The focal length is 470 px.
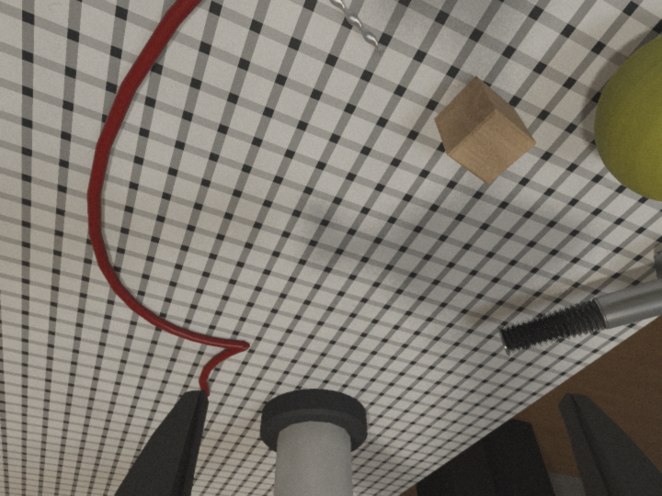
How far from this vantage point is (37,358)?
0.340 m

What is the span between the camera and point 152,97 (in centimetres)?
20.5

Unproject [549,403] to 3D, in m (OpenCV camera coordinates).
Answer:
(0.787, 0.562, 1.688)

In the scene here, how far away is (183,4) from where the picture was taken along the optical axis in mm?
174

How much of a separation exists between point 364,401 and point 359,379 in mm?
34

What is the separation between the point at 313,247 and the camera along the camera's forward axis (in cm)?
26.8

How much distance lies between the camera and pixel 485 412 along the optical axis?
0.403 meters

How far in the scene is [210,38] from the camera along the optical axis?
0.619 ft

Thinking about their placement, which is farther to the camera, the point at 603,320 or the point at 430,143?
the point at 603,320

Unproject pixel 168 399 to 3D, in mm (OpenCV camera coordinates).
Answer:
(-132, 123, 381)

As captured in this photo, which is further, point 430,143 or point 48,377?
point 48,377

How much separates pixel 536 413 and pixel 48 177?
1.873 metres

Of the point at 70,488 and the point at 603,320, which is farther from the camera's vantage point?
the point at 70,488

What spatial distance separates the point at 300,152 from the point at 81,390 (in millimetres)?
282

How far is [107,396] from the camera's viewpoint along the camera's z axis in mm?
377

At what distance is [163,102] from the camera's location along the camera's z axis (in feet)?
0.679

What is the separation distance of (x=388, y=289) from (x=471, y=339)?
0.082m
